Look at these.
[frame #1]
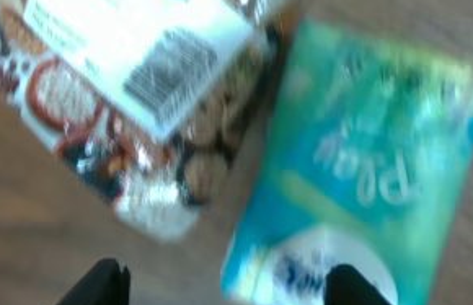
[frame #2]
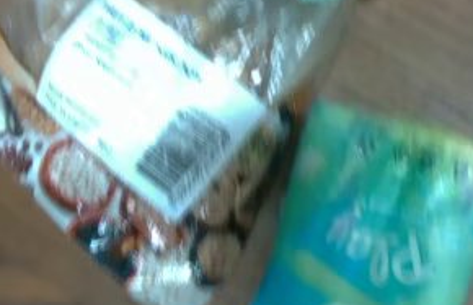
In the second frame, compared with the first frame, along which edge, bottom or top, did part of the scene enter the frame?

top

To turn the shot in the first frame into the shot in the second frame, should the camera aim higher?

yes

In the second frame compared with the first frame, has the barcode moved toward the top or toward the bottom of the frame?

toward the bottom

